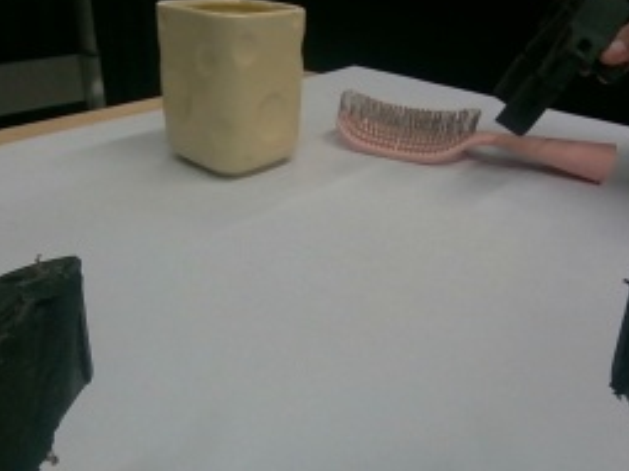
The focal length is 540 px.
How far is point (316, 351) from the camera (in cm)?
23.5
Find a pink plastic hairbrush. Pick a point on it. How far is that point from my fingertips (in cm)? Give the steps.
Where the fingertips would meet: pixel (346, 294), depth ≈ 11.4 cm
Pink plastic hairbrush: pixel (410, 134), depth ≈ 44.7 cm
Forward = object depth − fingertip depth = 44.7 − 11.4 = 33.3 cm
Right of the fingertips ≈ 8.2 cm
Down from the fingertips ≈ -11.2 cm
Distance = √(forward² + right² + down²) = √(33.3² + 8.2² + (-11.2)²) = 36.1 cm
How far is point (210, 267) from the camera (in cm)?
28.7
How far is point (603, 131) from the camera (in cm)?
54.3
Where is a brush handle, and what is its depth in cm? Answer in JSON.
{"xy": [585, 159], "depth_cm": 41.8}
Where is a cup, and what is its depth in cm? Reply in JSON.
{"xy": [230, 38], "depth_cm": 33.2}
